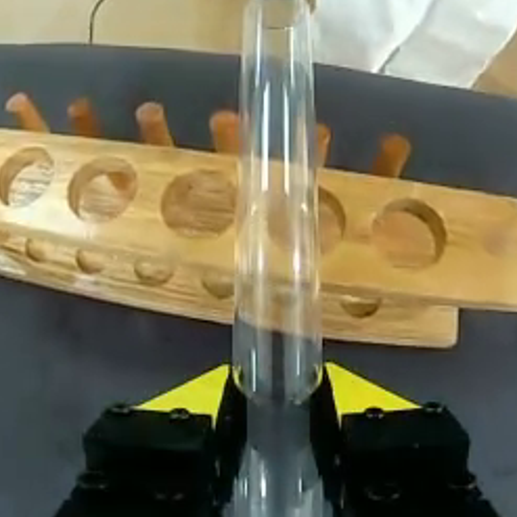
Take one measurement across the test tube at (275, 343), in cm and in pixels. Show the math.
Real span ≈ 1.9 cm
Opposite edges: (233, 343), (321, 343)
Span in the image = 321 − 233 = 88 px
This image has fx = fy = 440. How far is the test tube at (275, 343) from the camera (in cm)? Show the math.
Depth = focal length × real span / span in the image = 440 × 1.9 / 88 = 9.5 cm
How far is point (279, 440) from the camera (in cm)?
9.2
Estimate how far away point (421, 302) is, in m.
0.119
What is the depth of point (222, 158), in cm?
12.8
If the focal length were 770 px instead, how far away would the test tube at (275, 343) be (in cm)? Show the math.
Depth = focal length × real span / span in the image = 770 × 1.9 / 88 = 16.6 cm
